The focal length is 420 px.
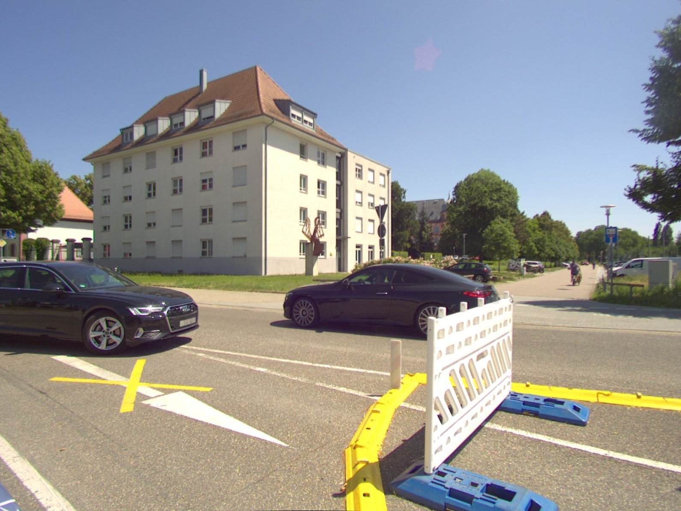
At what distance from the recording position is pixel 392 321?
846 cm

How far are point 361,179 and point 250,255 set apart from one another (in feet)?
58.9

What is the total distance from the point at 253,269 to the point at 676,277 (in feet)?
79.3

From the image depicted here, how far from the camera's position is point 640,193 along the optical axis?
17.4 meters

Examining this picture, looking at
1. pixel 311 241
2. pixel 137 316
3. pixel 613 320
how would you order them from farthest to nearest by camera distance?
pixel 311 241, pixel 613 320, pixel 137 316

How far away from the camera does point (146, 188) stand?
126ft

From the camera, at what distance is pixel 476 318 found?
7.73 m

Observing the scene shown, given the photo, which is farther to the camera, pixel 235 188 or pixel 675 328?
pixel 235 188

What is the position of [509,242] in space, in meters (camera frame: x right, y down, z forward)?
(18.32, -1.33, 47.91)

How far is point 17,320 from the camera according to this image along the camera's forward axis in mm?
6474

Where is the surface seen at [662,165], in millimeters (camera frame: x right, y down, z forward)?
(11905, -3245, 16732)

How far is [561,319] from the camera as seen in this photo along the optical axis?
7184mm

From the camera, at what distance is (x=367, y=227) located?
4567 cm

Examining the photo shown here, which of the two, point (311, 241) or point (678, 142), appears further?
point (311, 241)

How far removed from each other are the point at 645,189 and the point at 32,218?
3440 cm

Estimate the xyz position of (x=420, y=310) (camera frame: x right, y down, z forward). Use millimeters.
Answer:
(1488, 999, 8133)

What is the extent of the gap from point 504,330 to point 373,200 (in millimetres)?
40278

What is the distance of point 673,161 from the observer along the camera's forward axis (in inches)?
676

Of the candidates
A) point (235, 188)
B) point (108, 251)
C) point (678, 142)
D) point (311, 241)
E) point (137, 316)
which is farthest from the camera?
point (108, 251)

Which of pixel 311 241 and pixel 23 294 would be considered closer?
pixel 23 294

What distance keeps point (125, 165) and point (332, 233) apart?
21.4 m

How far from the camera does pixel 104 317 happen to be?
6.19 m

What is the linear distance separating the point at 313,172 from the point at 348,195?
20.9 ft
